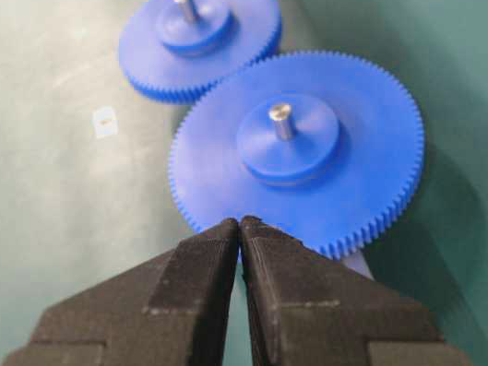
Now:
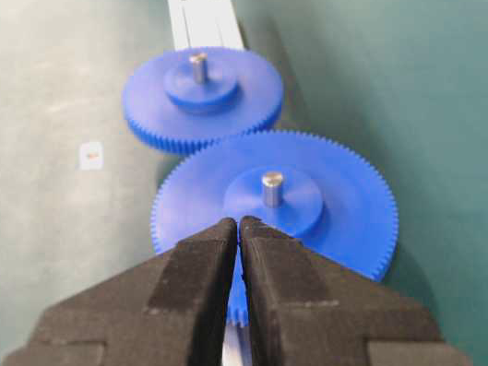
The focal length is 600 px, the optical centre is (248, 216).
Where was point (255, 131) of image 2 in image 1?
[258, 61]
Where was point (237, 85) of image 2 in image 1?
[231, 15]
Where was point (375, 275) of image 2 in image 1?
[406, 190]
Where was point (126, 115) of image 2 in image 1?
[126, 73]
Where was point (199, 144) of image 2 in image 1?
[203, 88]
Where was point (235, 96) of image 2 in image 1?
[231, 27]
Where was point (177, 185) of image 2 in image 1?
[189, 137]
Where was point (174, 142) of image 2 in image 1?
[178, 92]
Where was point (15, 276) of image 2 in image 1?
[57, 258]
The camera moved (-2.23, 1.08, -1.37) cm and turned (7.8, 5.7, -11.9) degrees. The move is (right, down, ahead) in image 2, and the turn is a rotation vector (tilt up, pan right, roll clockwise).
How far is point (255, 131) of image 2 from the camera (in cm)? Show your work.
In image 1: (258, 61)
Lens distortion: small
Corrected for the turn = (258, 61) rotated by (-7.8, -5.7, 11.9) degrees = (222, 144)
Disparity in x = 222 − 255 = -33 px
Pixels from centre = 222 − 248 = -26 px
Depth = (focal length × move right − pixels from centre × move ahead) / disparity = (600 × (-2.23) − (-26) × (-1.37)) / (-33) = (-1338 − 35.62) / (-33) = -1373.62 / (-33) = 41.6 cm
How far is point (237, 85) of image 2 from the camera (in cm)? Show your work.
In image 1: (231, 15)
Lens distortion: small
Corrected for the turn = (231, 15) rotated by (-7.8, -5.7, 11.9) degrees = (205, 96)
Disparity in x = 205 − 237 = -32 px
Pixels from centre = 205 − 248 = -43 px
Depth = (focal length × move right − pixels from centre × move ahead) / disparity = (600 × (-2.23) − (-43) × (-1.37)) / (-32) = (-1338 − 58.91) / (-32) = -1396.91 / (-32) = 43.7 cm
